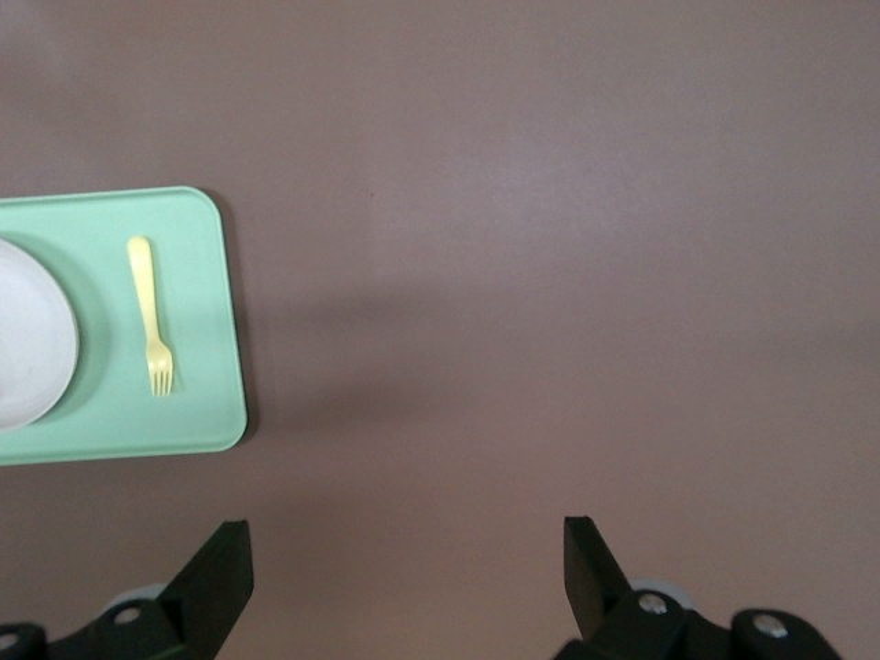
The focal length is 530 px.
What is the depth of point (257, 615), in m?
0.593
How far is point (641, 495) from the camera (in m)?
0.563
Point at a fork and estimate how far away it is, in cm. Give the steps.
Location: (149, 316)
Edges: (138, 235), (165, 395)
Apparent size = √((165 − 138)² + (395 − 235)²) = 162 px
True size ≈ 16.2 cm
Depth = focal length × true size / apparent size = 530 × 16.2 / 162 = 53.0 cm
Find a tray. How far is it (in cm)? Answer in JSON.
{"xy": [208, 428], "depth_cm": 55.1}
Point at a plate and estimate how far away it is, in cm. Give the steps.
Location: (28, 332)
Edges: (39, 263), (39, 417)
Apparent size = 417 − 263 = 154 px
True size ≈ 15.8 cm
Depth = focal length × true size / apparent size = 530 × 15.8 / 154 = 54.4 cm
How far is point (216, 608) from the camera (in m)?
0.125
